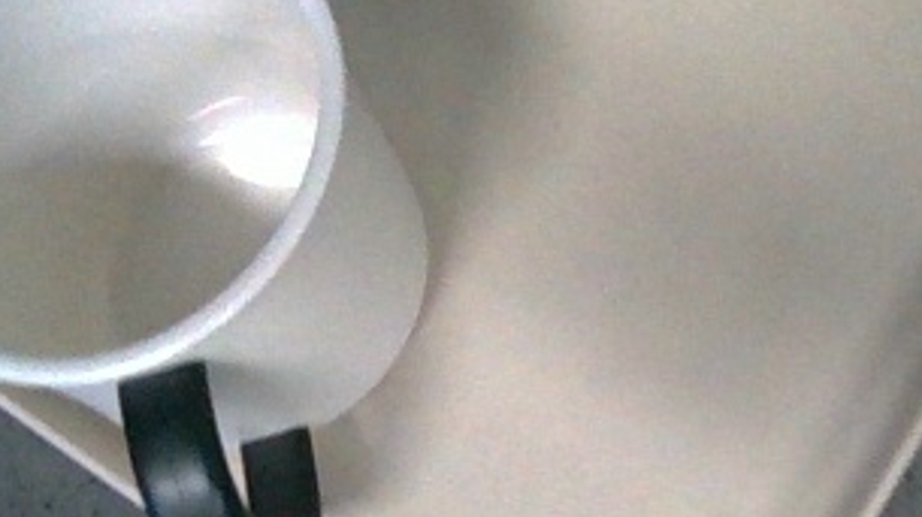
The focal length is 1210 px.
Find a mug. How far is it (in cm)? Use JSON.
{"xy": [125, 201], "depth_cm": 29.5}
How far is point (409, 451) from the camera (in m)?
0.28
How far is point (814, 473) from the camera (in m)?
0.27
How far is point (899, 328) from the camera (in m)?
0.27
